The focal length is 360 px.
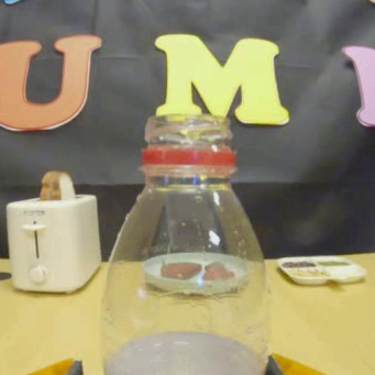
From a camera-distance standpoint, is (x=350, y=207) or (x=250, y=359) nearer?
(x=250, y=359)

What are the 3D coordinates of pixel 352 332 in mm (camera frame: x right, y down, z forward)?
(198, 190, 361)

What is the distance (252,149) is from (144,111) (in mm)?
284

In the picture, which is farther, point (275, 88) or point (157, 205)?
point (275, 88)

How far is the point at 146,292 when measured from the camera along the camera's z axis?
10.8cm

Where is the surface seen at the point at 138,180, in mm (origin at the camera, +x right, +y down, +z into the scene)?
(-114, -22, 832)

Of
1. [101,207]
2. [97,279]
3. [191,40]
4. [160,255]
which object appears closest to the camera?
[160,255]

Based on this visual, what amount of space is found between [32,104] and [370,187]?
0.93m

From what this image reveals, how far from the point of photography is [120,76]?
2.837ft

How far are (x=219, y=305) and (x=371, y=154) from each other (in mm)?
982

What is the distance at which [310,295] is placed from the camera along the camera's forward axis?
49.0cm

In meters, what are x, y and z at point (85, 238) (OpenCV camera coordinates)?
(-0.172, 0.096, 0.583)

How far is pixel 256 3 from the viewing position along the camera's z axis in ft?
3.09

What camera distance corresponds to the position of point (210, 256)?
0.357ft

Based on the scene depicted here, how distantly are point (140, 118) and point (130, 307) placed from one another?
788 mm

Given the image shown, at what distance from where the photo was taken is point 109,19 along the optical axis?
88.2 centimetres

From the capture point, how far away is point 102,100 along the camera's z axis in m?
0.85

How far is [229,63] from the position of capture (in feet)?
2.97

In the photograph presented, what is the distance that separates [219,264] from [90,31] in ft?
3.15

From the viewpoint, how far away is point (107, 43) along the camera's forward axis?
0.87m

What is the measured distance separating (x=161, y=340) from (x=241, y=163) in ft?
2.59

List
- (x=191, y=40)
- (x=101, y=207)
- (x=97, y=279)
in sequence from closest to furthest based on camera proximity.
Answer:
(x=97, y=279), (x=101, y=207), (x=191, y=40)

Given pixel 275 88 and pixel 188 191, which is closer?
pixel 188 191
